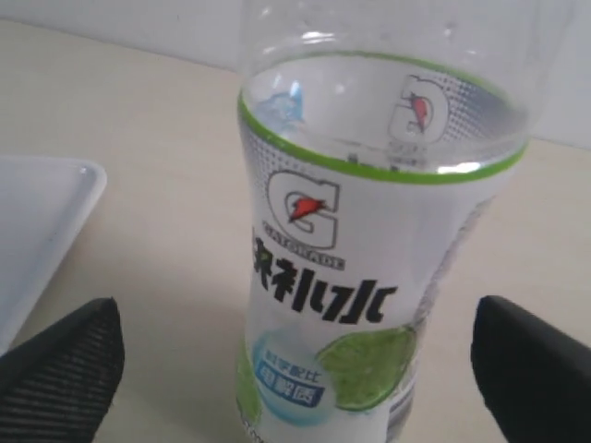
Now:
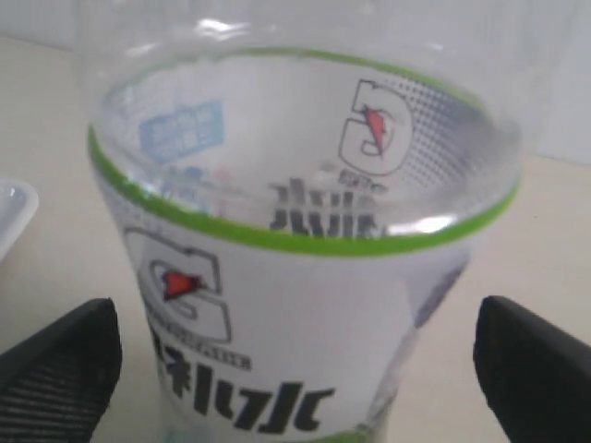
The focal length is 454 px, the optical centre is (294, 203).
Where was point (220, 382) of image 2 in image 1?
[318, 281]
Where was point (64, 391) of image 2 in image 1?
on the gripper
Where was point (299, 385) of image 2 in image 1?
[374, 282]
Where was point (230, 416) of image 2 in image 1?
[320, 310]
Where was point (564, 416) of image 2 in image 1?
on the gripper
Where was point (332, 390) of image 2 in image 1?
[395, 288]
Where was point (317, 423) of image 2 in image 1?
[381, 315]
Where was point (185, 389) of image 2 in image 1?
[287, 293]
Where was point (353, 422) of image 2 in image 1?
[404, 321]
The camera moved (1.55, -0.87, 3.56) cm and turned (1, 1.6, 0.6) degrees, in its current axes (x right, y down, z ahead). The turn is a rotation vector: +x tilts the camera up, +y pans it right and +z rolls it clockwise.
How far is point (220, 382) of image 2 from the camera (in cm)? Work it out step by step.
Same point in image 1: (318, 281)
Lens distortion: small
With the camera's turn undone = (318, 281) rotated by (-1, -1.6, -0.6) degrees = (306, 289)
Parallax in y = 289 - 382 = -93 px
Pixels from centre = 289 - 203 = 86 px
Depth = (focal length * move down - pixels from centre * move ahead) / parallax = (454 * (-0.87) - 86 * 3.56) / (-93) = (-394.98 - 306.16) / (-93) = -701.14 / (-93) = 7.5 cm
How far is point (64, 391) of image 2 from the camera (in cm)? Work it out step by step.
Same point in image 1: it moves with the camera, so can't triangulate
Estimated depth: about 8.0 cm
